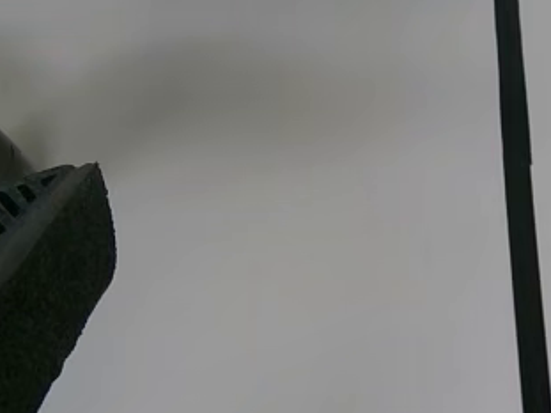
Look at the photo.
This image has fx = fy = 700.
Say whether the surface at (25, 34) is located less than 1000 mm from the camera that shot this. -> yep
Say whether the surface at (52, 34) is located less than 300 mm from the camera that shot this. -> nope
Say whether the surface at (514, 296) is located less than 200 mm from the camera that shot this. -> nope
Say whether the surface at (29, 396) is located less than 60 mm from the camera that shot this. -> nope
Say whether the surface at (110, 89) is located less than 1000 mm from the camera that shot this. -> yep
Say whether the surface at (57, 234) is located less than 44 mm from the camera that shot this. -> nope
How far away does the surface at (156, 389) sit from the point where this was shot? Use millimeters. -> 430
